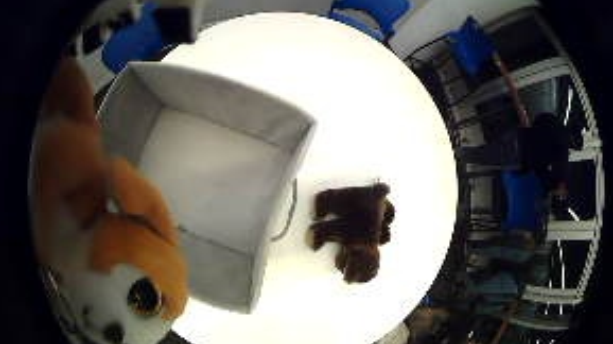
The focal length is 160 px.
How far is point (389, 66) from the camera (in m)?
0.428
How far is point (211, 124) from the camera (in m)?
0.269
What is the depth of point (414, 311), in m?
0.940
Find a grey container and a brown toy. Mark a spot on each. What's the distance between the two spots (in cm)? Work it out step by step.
Grey container: at (238, 139), depth: about 28.5 cm
Brown toy: at (363, 213), depth: about 28.1 cm
Gap in the image plane: about 27.6 cm
Depth gap = 28.5 - 28.1 = 0.4 cm
Straight-line distance = sqrt(gap in the image plane^2 + depth gap^2) = sqrt(27.6^2 + 0.4^2) = 27.6 cm
